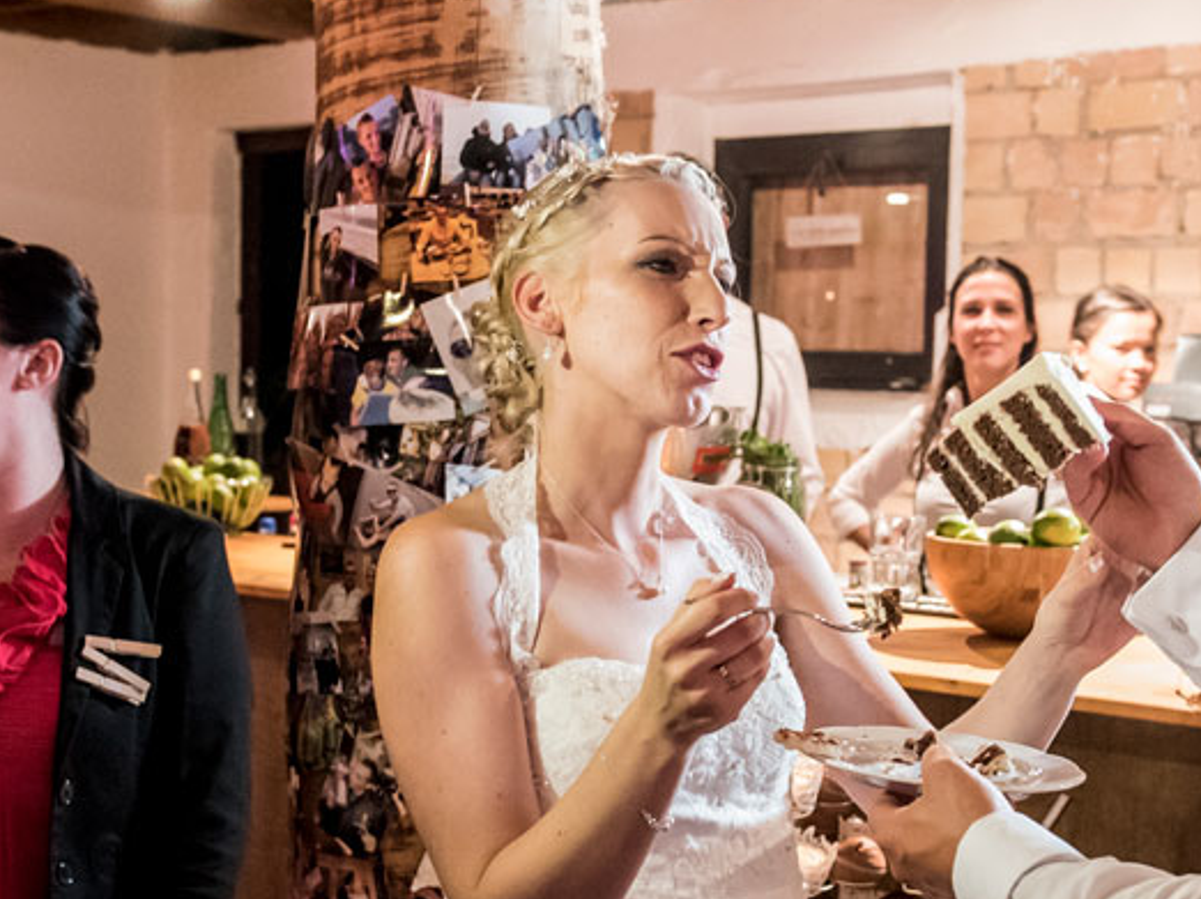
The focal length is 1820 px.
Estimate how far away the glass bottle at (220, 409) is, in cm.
561.9
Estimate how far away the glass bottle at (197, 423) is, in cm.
514.5
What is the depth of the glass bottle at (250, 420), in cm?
675.4
